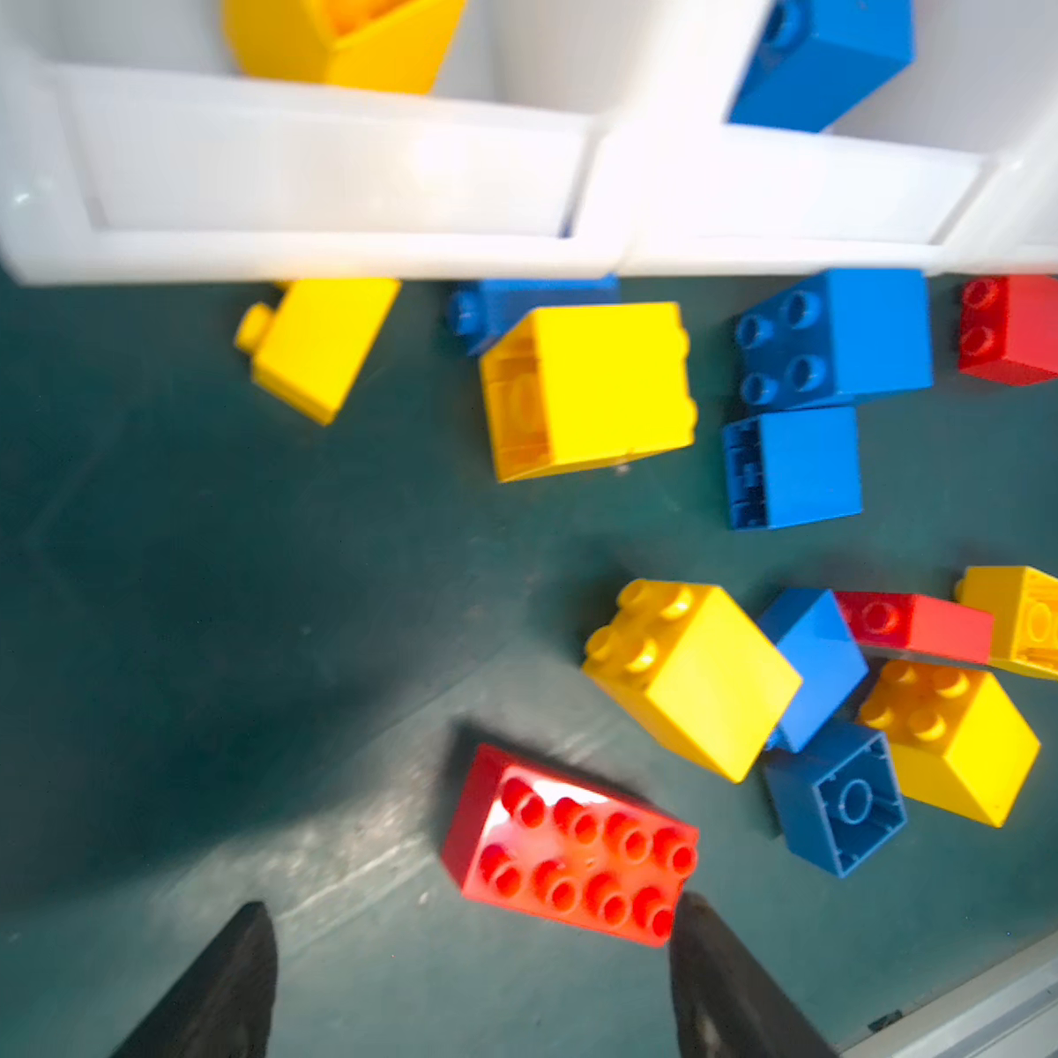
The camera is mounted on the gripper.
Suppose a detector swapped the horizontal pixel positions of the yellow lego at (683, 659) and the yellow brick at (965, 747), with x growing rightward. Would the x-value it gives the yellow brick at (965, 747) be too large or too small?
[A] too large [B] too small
B
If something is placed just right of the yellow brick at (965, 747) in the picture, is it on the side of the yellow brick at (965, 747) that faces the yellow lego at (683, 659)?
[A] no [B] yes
A
